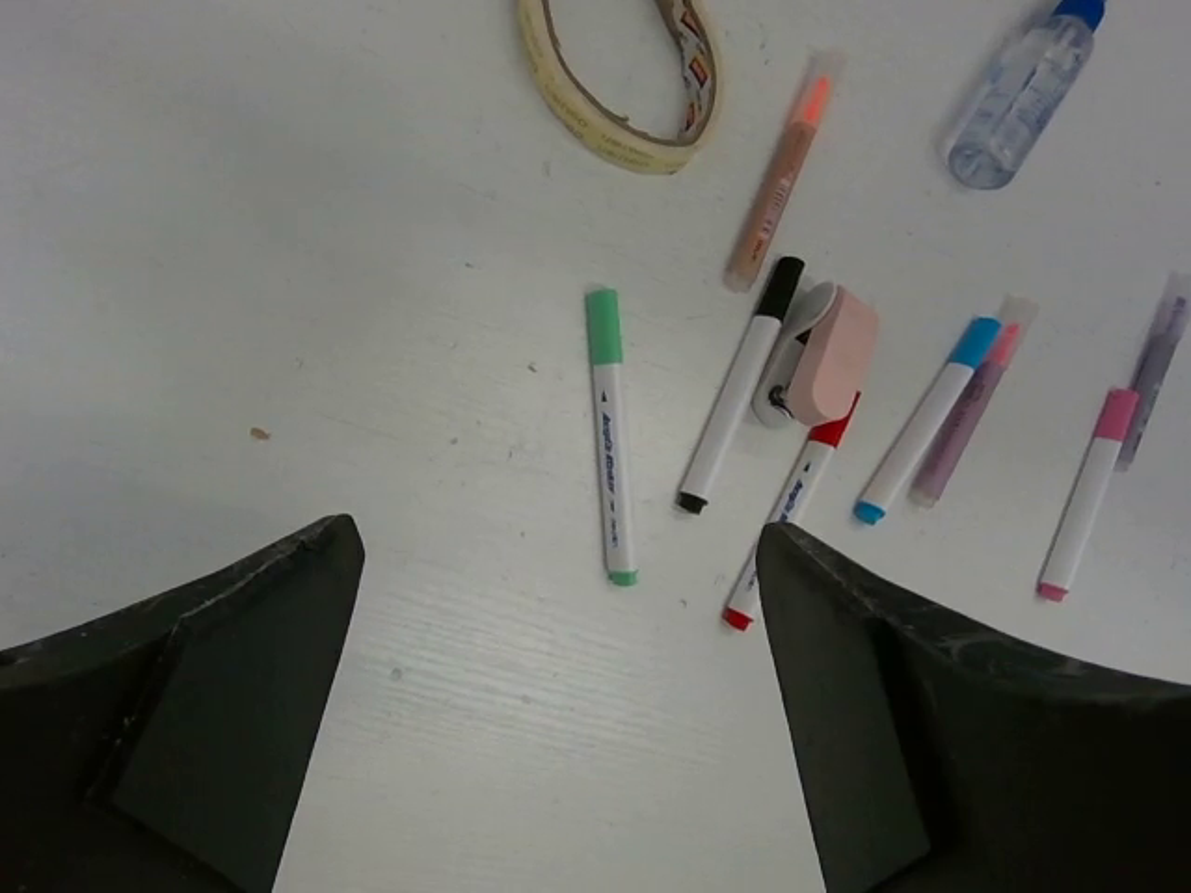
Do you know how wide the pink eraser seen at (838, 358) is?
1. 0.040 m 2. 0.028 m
2
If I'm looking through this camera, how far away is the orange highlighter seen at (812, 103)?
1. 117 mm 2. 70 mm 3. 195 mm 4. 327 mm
4
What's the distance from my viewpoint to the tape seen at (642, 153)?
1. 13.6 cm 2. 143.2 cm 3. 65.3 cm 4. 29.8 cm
4
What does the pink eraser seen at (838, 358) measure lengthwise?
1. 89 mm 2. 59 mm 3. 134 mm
2
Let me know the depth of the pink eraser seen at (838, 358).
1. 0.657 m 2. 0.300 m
2
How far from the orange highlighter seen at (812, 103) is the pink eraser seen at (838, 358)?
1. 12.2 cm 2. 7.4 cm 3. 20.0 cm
1
